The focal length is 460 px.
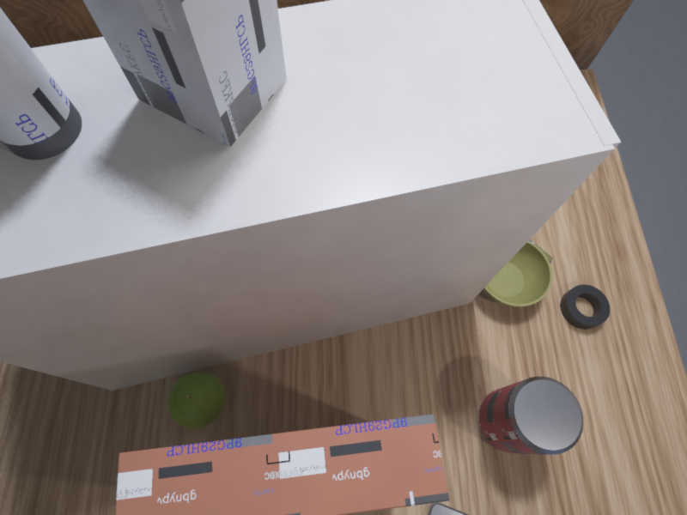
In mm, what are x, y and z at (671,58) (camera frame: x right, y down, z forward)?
(1146, -695, 1607)

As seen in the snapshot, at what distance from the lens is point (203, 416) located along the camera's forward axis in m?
0.504

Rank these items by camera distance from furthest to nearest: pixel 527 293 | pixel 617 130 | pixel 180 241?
pixel 617 130 > pixel 527 293 > pixel 180 241

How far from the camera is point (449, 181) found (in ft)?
0.929

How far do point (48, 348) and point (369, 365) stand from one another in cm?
34.5

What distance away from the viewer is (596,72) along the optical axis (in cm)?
157.6

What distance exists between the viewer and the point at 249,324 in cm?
44.8

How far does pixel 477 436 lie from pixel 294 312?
0.913 ft

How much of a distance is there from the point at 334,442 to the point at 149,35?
252 mm

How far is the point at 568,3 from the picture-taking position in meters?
0.687

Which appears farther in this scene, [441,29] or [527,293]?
[527,293]

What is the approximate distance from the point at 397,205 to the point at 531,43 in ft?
0.529

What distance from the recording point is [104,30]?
0.818ft

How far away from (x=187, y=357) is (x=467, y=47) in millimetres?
408

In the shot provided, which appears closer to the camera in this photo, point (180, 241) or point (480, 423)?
point (180, 241)

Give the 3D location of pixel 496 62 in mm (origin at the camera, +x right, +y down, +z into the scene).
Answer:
(107, -137, 321)

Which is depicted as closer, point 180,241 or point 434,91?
point 180,241

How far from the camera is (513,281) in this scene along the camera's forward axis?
61.9 cm

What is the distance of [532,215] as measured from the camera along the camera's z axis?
368 millimetres

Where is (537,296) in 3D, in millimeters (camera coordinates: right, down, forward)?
(248, 50, 588)

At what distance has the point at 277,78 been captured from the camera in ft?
0.983

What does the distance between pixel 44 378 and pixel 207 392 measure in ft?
0.729

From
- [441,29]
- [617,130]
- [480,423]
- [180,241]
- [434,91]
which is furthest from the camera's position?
[617,130]
